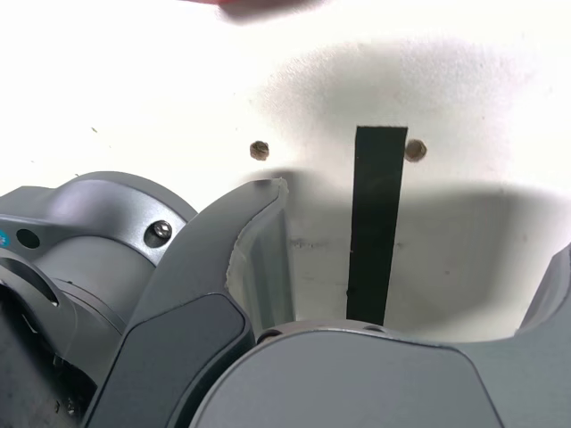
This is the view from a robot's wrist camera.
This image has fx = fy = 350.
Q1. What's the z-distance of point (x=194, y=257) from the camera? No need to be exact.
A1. roughly 9 centimetres

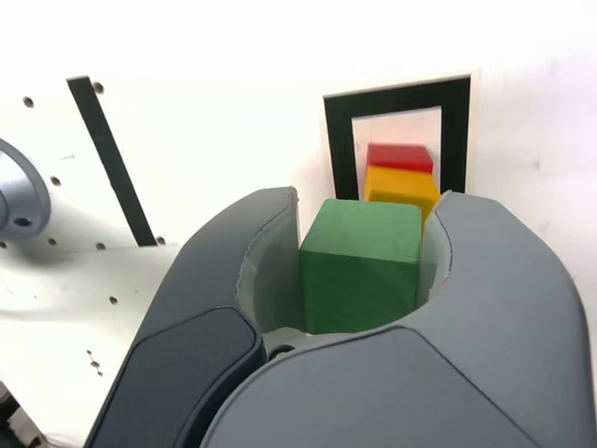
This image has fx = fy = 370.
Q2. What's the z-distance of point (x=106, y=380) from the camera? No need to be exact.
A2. roughly 45 centimetres

